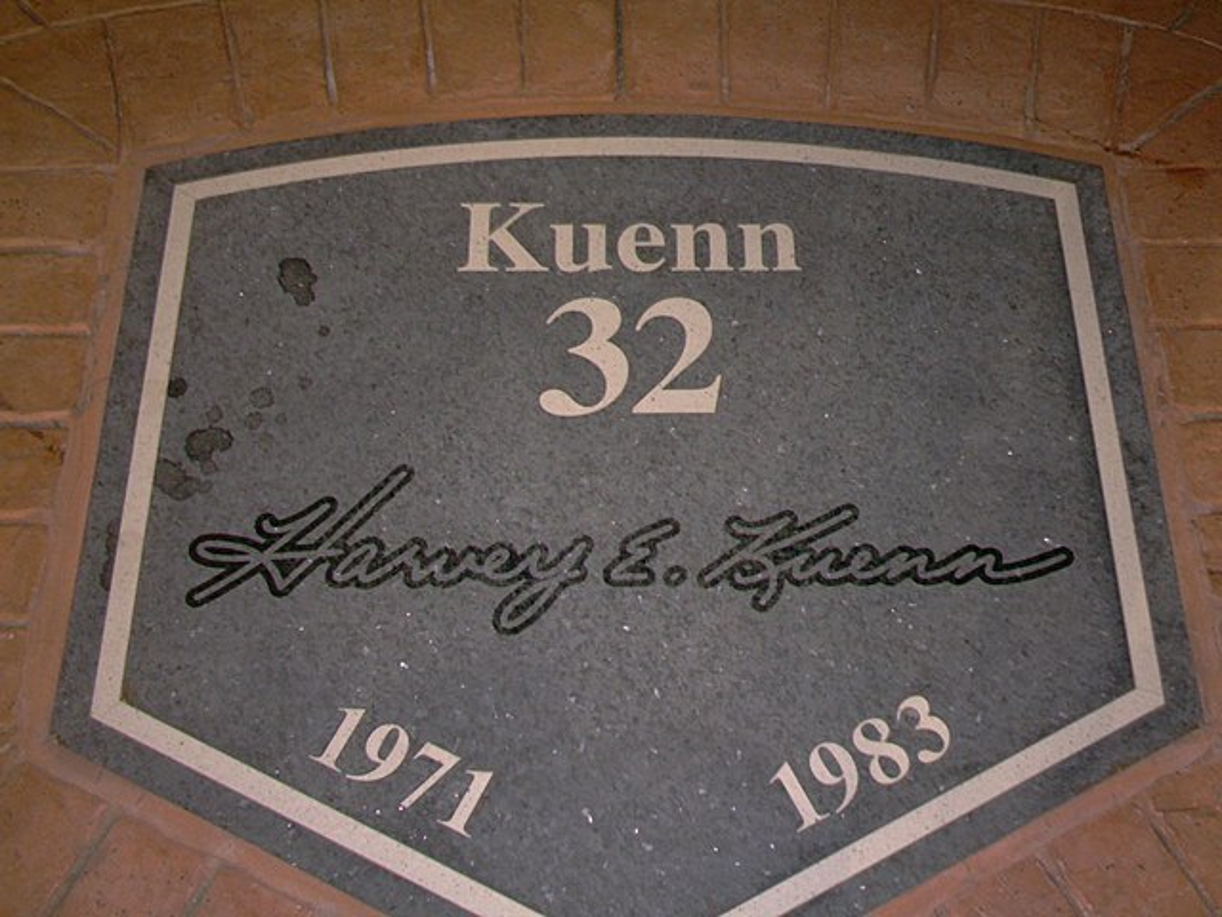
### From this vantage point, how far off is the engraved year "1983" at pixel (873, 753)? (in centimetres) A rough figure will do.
179

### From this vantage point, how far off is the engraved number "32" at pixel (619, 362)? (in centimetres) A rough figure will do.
192

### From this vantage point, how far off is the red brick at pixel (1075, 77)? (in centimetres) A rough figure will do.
202

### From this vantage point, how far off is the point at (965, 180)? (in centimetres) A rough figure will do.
199

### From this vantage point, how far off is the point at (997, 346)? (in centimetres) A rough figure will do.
193

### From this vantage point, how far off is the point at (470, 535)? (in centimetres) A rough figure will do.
186

